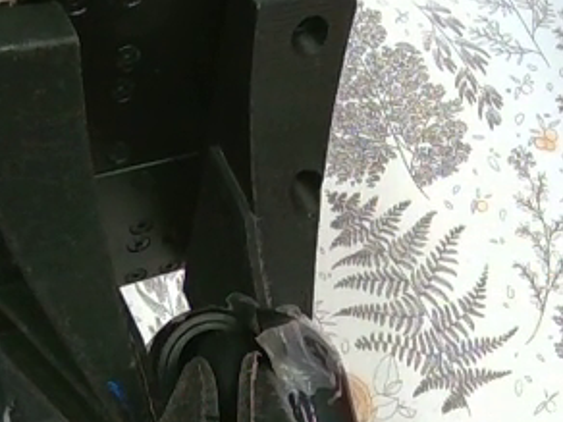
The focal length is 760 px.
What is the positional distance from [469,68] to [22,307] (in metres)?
0.433

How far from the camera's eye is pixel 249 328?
0.154 meters

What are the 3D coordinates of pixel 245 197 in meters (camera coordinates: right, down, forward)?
(-0.007, -0.003, 0.157)

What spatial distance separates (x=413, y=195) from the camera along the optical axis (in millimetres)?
497

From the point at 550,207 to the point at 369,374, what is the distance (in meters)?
0.163

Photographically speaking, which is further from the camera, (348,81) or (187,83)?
(348,81)

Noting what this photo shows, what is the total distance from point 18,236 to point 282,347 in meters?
0.053

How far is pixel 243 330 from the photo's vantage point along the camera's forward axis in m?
0.154

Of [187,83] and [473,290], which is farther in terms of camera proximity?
[473,290]

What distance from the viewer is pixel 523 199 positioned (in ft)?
1.638

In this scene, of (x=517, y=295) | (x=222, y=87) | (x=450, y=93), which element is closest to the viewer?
(x=222, y=87)

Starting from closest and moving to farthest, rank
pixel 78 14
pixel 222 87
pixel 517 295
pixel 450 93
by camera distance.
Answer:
pixel 78 14 < pixel 222 87 < pixel 517 295 < pixel 450 93

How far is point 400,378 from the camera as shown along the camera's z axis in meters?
0.450

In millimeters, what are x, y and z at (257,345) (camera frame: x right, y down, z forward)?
(-5, 27, 150)

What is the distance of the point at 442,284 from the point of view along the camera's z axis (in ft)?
1.558

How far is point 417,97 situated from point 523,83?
0.241ft

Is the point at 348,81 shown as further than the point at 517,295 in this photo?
Yes

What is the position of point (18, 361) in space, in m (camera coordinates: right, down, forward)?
(-0.064, 0.036, 0.178)

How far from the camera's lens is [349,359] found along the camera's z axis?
0.454 meters

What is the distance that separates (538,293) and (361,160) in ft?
0.458

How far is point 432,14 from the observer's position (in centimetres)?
55.2

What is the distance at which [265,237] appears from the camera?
0.514 feet

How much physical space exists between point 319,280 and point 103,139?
1.071ft
